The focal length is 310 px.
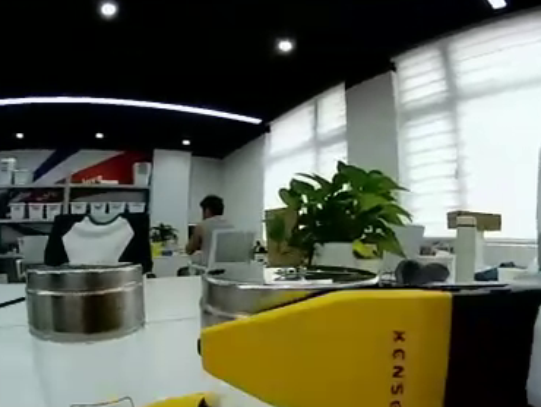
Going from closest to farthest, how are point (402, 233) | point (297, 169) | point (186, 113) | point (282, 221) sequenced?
point (282, 221) < point (402, 233) < point (297, 169) < point (186, 113)

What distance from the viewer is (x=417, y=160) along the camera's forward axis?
233.5 centimetres

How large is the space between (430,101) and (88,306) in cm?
272.9

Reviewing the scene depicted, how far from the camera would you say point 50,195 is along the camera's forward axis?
13.043ft

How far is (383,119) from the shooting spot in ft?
8.662

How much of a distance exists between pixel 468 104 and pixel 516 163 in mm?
608

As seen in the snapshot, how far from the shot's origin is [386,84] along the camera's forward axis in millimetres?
2625

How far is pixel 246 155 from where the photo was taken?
4.986 meters

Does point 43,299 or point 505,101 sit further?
point 505,101

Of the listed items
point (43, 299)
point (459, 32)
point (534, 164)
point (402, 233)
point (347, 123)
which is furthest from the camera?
point (347, 123)

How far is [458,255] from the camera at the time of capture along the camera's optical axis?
2.640ft

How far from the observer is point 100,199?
4.352 metres

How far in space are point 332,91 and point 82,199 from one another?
3.900 m

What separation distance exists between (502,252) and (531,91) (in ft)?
3.928

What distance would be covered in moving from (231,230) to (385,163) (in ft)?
4.799

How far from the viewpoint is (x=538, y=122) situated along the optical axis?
145.0cm

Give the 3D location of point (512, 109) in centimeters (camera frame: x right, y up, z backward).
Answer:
(167.3, 77.6, -162.6)

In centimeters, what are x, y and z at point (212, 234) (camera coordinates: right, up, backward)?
(-48.0, -25.2, -251.6)

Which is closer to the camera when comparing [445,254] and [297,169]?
[445,254]

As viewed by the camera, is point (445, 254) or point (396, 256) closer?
point (396, 256)

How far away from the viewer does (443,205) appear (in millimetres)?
2094

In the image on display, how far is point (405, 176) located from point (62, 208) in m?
4.642

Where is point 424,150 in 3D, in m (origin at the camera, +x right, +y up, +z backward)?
(1.241, 0.482, -2.282)
